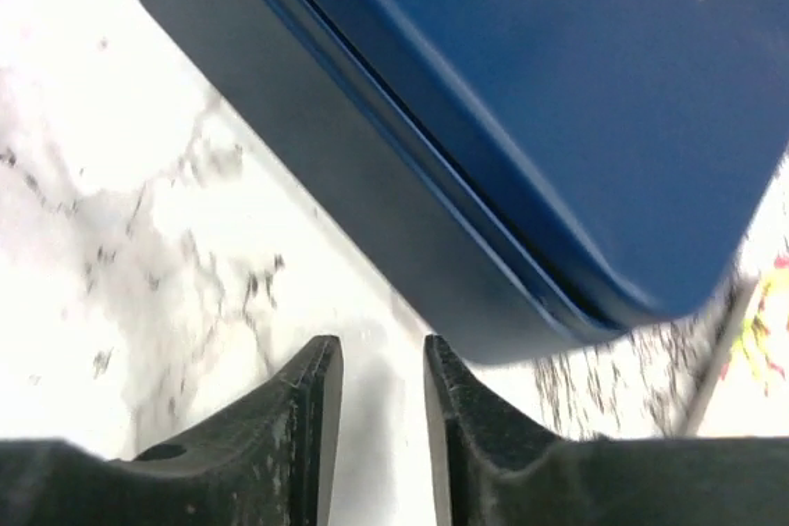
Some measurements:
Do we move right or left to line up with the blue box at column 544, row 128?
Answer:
right
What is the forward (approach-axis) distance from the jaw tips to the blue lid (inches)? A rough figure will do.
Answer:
2
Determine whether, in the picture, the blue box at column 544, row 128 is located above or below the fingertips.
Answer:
above
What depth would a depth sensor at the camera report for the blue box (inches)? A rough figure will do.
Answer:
5
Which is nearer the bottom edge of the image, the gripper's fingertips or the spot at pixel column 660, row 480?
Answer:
the spot at pixel column 660, row 480
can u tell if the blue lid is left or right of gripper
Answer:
right
